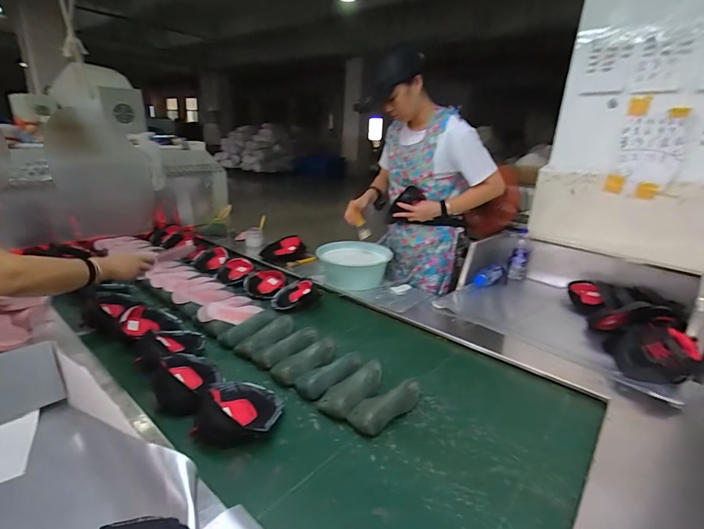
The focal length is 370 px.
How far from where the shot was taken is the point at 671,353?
999mm

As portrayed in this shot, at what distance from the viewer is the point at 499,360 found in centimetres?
111.4

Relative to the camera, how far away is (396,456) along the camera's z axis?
76.4 cm

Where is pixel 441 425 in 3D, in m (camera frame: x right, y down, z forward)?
(0.208, 0.372, 0.856)

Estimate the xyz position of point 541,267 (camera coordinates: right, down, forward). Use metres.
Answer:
(0.877, 0.013, 1.717)

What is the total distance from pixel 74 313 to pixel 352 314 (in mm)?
902

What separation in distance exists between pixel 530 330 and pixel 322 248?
2.921ft

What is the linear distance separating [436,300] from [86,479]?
1.148m

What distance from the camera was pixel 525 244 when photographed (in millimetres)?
1699

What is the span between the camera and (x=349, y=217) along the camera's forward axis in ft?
5.061

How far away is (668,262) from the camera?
142.5cm

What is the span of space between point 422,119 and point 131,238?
5.002ft

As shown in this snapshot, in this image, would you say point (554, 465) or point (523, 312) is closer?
point (554, 465)

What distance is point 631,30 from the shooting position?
136.4 cm

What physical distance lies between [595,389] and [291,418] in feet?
2.609

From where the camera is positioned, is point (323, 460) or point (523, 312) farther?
point (523, 312)

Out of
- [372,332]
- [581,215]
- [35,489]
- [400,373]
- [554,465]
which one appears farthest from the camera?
[581,215]

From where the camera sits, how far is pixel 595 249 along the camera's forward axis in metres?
1.574

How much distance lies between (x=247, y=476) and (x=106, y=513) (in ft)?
0.720

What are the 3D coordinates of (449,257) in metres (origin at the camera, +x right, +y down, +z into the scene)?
(0.406, -0.028, 1.551)

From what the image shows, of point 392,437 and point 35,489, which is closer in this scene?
point 35,489

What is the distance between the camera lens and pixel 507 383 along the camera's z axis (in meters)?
1.006

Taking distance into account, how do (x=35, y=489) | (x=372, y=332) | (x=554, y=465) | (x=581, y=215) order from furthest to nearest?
(x=581, y=215) > (x=372, y=332) > (x=554, y=465) > (x=35, y=489)
